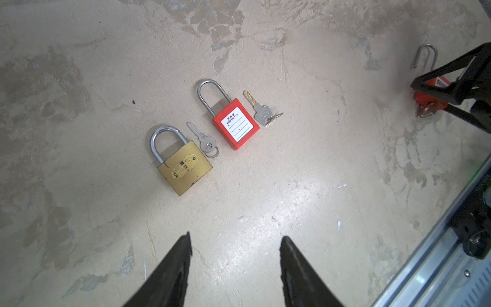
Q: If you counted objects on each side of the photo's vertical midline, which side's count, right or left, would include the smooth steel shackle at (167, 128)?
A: left
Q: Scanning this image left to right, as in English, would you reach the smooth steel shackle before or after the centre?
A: before
